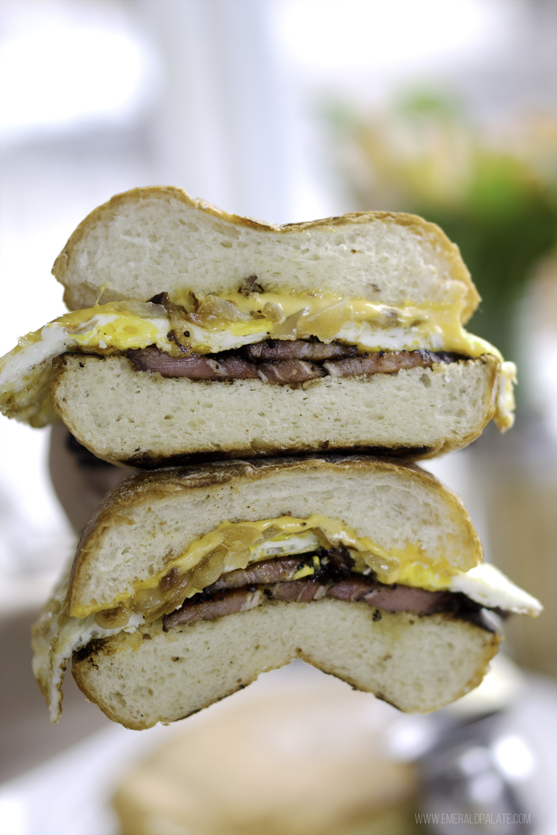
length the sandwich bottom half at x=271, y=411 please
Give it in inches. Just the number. 4.2
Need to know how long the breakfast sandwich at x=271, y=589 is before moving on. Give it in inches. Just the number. 4.7
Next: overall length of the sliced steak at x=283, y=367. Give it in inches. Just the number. 3.1
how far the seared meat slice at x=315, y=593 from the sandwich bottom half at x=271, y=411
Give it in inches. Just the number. 1.9
